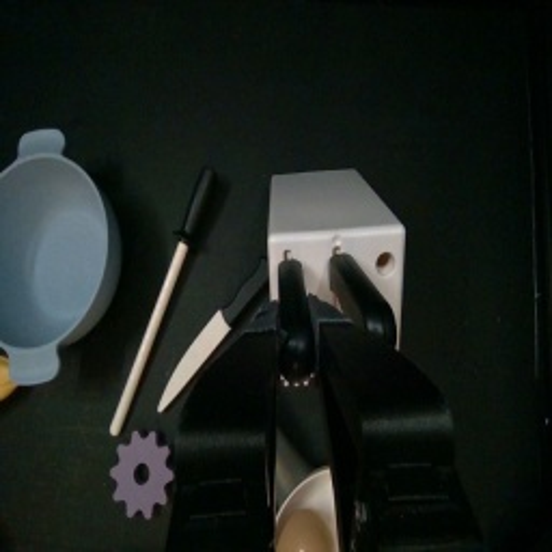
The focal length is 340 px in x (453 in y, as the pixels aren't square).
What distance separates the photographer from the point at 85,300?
30.9 centimetres

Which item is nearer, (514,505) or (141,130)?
(514,505)

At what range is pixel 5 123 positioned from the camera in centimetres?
35.2

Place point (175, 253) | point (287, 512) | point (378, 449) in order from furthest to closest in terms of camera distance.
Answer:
point (175, 253) → point (287, 512) → point (378, 449)

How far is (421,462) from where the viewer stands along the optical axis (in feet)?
0.23

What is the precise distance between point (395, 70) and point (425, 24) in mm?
48

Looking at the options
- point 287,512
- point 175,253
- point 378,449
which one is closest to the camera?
point 378,449

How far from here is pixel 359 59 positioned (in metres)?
0.33

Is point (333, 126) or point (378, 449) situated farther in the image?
point (333, 126)

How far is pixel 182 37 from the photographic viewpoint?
34.9cm

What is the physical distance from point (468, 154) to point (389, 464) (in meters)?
0.30

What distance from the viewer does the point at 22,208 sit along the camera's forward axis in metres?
0.30

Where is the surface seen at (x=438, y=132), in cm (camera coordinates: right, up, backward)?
(15.0, 9.9, -31.4)

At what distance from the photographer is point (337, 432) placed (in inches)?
4.36

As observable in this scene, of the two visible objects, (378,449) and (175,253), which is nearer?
(378,449)

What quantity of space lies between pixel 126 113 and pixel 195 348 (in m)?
0.20

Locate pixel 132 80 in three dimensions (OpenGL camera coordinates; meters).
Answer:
(-0.150, 0.150, -0.347)

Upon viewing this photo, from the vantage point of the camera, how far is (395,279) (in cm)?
17.6

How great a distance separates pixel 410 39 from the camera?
0.33 meters

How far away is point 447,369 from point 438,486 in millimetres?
245

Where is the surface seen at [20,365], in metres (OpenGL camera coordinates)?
(-0.198, -0.053, -0.258)

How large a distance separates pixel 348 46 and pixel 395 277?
0.23 m

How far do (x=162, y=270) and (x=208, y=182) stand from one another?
7.5 centimetres
